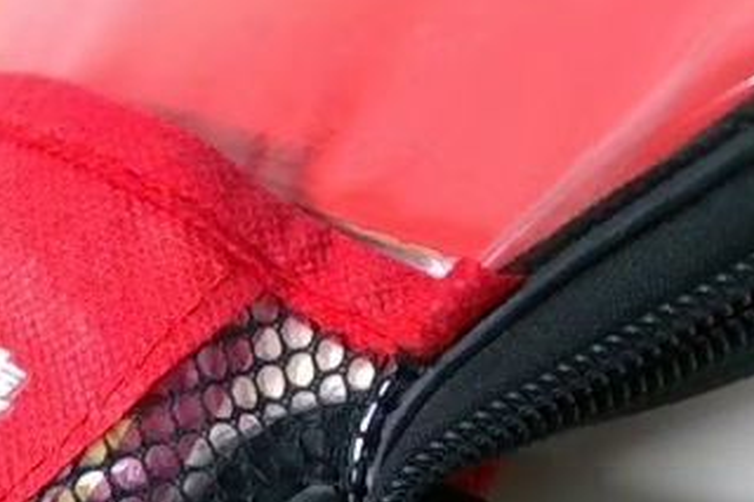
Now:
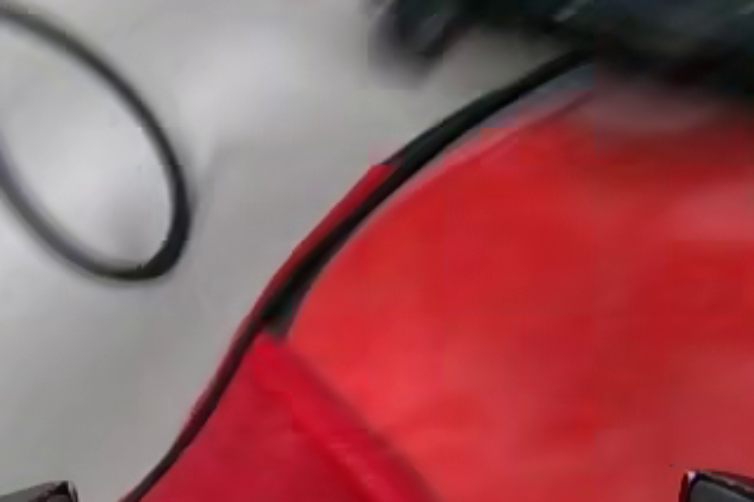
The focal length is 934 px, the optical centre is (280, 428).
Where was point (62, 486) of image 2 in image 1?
on the gripper
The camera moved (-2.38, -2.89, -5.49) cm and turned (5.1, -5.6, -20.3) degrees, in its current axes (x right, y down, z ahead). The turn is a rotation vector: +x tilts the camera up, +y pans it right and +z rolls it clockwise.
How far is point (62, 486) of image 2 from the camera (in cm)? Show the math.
Same point in image 1: it moves with the camera, so can't triangulate
Estimated depth ≈ 10.4 cm
